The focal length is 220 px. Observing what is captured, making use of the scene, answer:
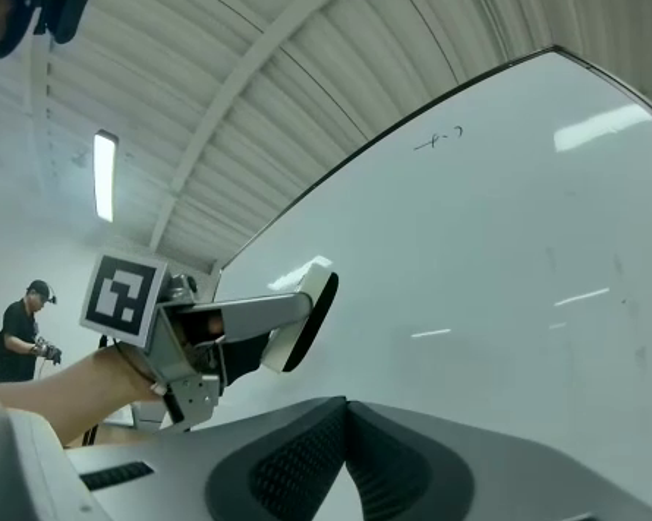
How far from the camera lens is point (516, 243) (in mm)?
137

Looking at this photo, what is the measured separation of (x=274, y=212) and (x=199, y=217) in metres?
0.723

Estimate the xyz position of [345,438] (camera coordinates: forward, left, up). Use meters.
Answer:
(0.084, -0.007, -0.083)

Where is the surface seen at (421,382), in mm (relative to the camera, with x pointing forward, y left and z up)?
(148, -75, -97)

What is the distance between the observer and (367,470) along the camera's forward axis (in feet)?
0.224

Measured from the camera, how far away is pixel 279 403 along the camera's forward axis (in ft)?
0.855

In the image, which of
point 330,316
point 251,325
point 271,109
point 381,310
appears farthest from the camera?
point 271,109

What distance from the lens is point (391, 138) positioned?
322 millimetres

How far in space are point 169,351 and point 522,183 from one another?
317mm

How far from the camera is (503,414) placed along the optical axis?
0.312 ft

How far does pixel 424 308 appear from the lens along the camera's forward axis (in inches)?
6.92

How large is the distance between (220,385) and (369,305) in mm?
162

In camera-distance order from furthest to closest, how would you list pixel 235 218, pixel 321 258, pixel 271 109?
pixel 235 218 → pixel 271 109 → pixel 321 258

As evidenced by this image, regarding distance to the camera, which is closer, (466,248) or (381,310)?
(466,248)

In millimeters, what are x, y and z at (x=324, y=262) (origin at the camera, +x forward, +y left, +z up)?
(313, 2, -3)

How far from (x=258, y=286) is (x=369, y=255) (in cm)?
28.7

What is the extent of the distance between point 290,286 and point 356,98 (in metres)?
1.335

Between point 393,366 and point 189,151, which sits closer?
point 393,366

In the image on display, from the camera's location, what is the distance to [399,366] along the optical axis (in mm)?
168

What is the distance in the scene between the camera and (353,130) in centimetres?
136.3

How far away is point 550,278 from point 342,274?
21.4cm

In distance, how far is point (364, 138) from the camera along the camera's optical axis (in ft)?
4.573

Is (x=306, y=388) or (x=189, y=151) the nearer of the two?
(x=306, y=388)
